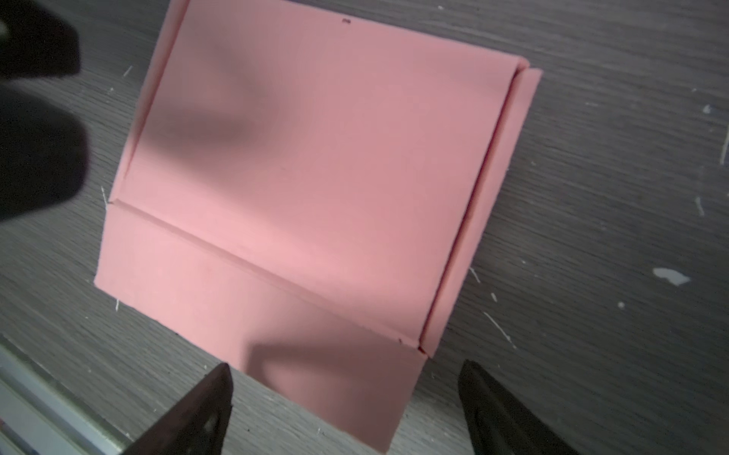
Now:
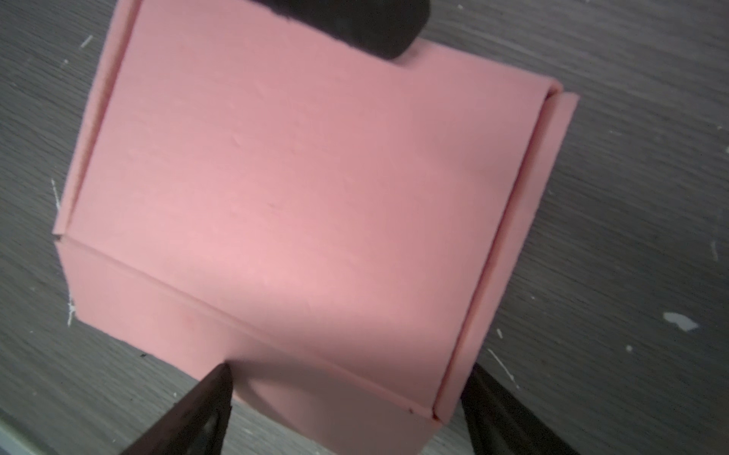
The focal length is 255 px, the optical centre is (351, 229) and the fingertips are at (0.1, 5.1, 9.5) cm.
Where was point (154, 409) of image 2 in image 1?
[188, 381]
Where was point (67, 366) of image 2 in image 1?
[115, 345]
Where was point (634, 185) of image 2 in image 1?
[614, 151]
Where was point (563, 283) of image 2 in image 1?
[552, 247]
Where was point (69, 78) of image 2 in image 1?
[114, 102]
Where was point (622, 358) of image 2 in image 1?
[615, 314]
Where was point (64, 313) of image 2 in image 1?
[112, 300]
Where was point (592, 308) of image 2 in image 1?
[582, 269]
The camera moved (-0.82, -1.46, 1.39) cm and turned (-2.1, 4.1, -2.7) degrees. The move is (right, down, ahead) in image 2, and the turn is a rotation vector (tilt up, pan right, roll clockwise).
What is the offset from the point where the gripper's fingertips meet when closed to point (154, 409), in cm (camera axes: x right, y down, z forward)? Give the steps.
Match in image 1: (188, 381)
Lens distortion: small
With the camera's turn undone = (188, 381) rotated by (2.1, -4.1, 2.7) degrees = (158, 367)
Disparity in y = 367 - 409 = -42 px
Pixels from centre = 367 - 229 = 138 px
Depth = (focal length · move down - pixels from centre · move ahead) / disparity = (255 · (-1.46) - 138 · 1.39) / (-42) = (-372.3 - 191.82) / (-42) = -564.12 / (-42) = 13.4 cm
Right of the camera ≈ -10.3 cm
Down from the camera ≈ 8.9 cm
From the fingertips = (right, down, depth) - fingertips = (-10.3, 8.9, 13.4) - (0.1, 5.1, 9.5) = (-10.4, 3.8, 3.9) cm
Would the fingertips close on that exact spot? no
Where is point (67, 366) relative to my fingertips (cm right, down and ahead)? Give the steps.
Match in image 1: (115, 345)
Lens distortion: small
With the camera's turn undone = (115, 345) rotated by (2.1, -4.1, 2.7) degrees = (77, 330)
Disparity in y = 330 - 366 = -36 px
Pixels from centre = 330 - 229 = 101 px
Depth = (focal length · move down - pixels from centre · move ahead) / disparity = (255 · (-1.46) - 101 · 1.39) / (-36) = (-372.3 - 140.39) / (-36) = -512.69 / (-36) = 14.2 cm
Right of the camera ≈ -15.9 cm
Down from the camera ≈ 7.1 cm
From the fingertips = (right, down, depth) - fingertips = (-15.9, 7.1, 14.2) - (0.1, 5.1, 9.5) = (-16.0, 2.0, 4.7) cm
Would the fingertips close on that exact spot? no
